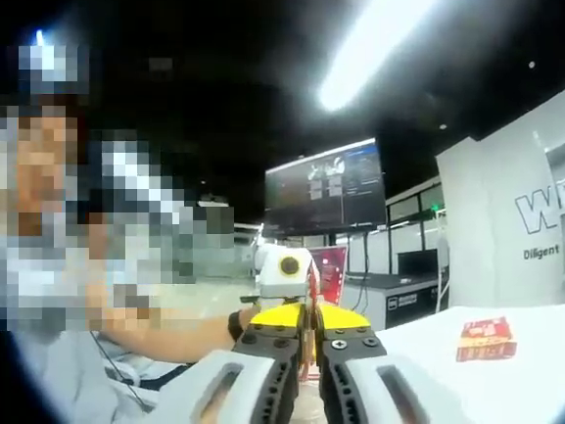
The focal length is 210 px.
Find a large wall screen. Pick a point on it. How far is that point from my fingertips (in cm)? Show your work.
Where the fingertips would meet: pixel (326, 291), depth ≈ 12.8 cm
Large wall screen: pixel (323, 187), depth ≈ 84.6 cm
Ahead = object depth - fingertip depth = 84.6 - 12.8 = 71.8 cm
Right of the fingertips ≈ 4.6 cm
Down from the fingertips ≈ -13.5 cm
Distance = √(ahead² + right² + down²) = √(71.8² + 4.6² + (-13.5)²) = 73.2 cm
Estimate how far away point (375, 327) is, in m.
2.07
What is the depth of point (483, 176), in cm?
195.0
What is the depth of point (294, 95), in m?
2.02
